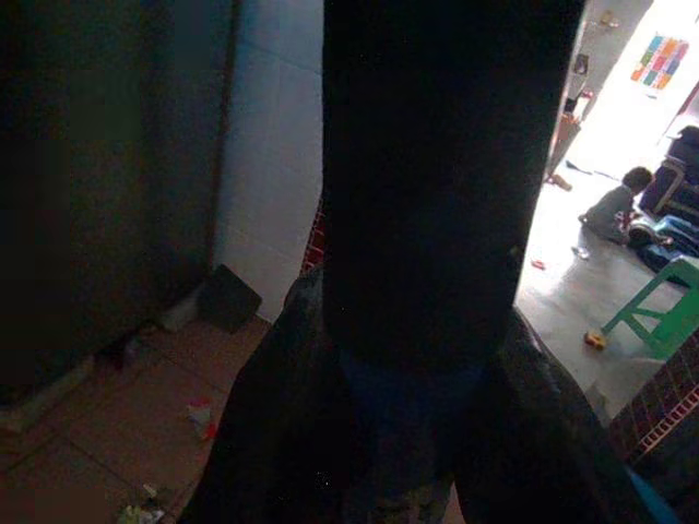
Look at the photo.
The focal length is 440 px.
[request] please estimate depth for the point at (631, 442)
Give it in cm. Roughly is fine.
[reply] I'd say 105 centimetres.
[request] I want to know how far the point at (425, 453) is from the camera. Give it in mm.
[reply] Close to 66 millimetres.
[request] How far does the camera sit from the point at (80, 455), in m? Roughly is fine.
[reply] 0.87 metres, roughly.
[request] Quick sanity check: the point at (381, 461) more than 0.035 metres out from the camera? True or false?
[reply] True.
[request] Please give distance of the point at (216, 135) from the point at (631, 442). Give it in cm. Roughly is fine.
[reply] Around 123 centimetres, point to point.
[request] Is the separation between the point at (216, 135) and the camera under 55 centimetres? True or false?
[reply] False.
